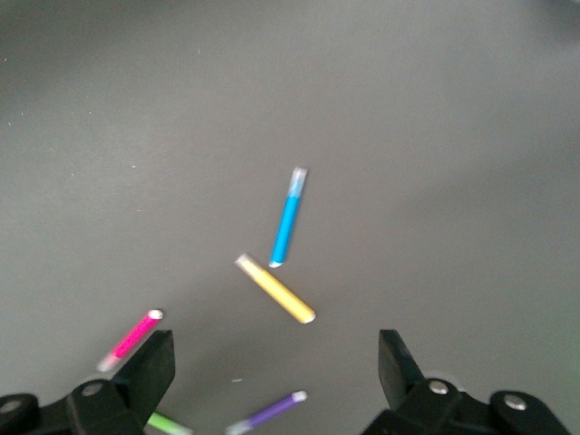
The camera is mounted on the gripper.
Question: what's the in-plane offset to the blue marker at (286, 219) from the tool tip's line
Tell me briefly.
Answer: About 0.006 metres right and 0.025 metres up.

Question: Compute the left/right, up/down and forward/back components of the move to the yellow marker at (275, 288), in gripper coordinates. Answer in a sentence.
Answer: The gripper should go 0.009 metres left, 0.070 metres down and 0.304 metres forward.

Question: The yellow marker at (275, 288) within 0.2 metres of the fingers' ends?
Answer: No.

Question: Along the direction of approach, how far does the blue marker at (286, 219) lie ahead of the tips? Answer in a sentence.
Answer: That'd be 0.290 metres.

